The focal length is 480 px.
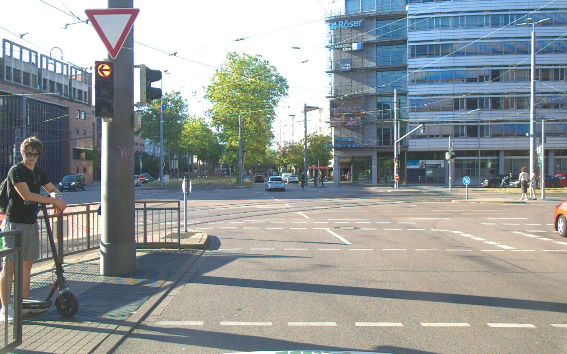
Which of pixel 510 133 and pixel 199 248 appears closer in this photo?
pixel 199 248

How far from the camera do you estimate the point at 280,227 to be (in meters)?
14.4

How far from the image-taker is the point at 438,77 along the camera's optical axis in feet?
197

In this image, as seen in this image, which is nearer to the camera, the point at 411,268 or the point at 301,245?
the point at 411,268

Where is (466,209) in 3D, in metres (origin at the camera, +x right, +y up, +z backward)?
(7.87, -1.47, -21.08)

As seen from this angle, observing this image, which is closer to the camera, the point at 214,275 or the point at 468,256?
the point at 214,275

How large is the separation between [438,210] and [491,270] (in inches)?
509

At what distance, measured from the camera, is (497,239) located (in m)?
11.8

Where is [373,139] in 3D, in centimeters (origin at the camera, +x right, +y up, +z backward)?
(1126, 443, -6296)

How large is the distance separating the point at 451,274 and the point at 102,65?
617 centimetres

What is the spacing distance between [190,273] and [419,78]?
57269 mm

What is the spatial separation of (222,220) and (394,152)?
44.7 metres

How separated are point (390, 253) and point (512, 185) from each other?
1691 inches

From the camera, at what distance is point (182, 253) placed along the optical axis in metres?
9.29

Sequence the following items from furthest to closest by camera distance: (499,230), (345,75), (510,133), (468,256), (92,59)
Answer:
1. (345,75)
2. (510,133)
3. (499,230)
4. (468,256)
5. (92,59)

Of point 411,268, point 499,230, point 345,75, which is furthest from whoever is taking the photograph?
point 345,75

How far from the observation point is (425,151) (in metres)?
62.4

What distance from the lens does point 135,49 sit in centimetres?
755

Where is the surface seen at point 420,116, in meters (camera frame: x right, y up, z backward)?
(16.67, 7.01, -60.29)

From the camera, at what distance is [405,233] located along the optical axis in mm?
12917

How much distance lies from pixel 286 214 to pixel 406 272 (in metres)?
11.7

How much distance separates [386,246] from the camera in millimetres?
10494

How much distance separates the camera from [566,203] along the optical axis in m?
12.6
